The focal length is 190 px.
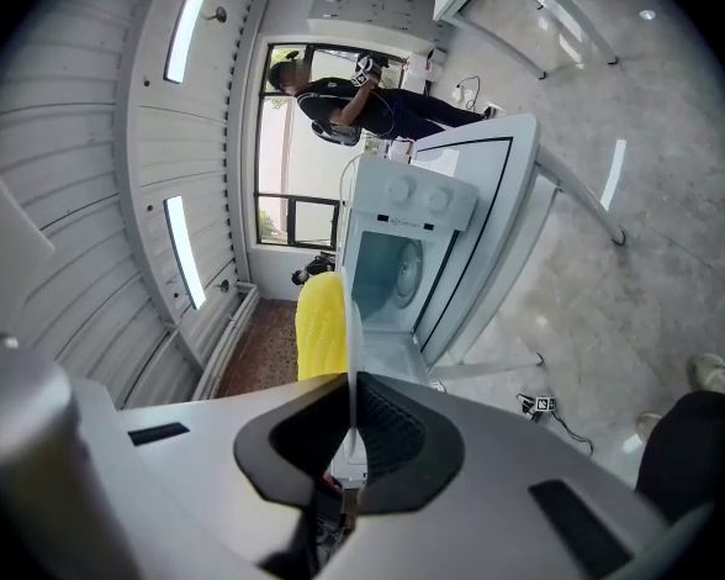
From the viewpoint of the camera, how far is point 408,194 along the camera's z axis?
12.26 inches

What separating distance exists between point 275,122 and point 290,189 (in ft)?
3.731

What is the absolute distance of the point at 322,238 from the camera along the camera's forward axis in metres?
3.502

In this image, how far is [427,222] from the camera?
13.99 inches

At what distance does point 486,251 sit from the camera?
13.02 inches

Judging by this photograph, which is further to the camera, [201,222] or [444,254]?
[201,222]

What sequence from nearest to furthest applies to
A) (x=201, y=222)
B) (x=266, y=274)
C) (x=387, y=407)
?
(x=387, y=407) < (x=201, y=222) < (x=266, y=274)

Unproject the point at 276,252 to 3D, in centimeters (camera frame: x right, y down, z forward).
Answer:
(-159.7, -69.6, 324.3)

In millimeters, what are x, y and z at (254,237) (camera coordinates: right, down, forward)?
(-2070, -998, 3195)

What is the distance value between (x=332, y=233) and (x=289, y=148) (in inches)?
66.01

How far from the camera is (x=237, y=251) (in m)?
3.029

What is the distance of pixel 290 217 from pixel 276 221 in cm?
28.1

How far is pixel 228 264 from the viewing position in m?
2.914

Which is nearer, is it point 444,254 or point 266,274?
point 444,254

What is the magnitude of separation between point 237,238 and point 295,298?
167.6cm

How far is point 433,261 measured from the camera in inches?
17.66

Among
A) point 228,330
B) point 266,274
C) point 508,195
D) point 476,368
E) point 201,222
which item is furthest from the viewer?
point 266,274

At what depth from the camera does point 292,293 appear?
3.819 meters

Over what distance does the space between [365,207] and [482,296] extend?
0.312 metres

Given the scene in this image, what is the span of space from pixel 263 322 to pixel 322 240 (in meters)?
1.956

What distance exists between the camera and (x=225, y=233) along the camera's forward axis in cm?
263.1

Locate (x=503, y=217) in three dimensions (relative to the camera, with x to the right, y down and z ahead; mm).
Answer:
(261, -131, 283)

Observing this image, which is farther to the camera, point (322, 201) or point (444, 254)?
point (322, 201)
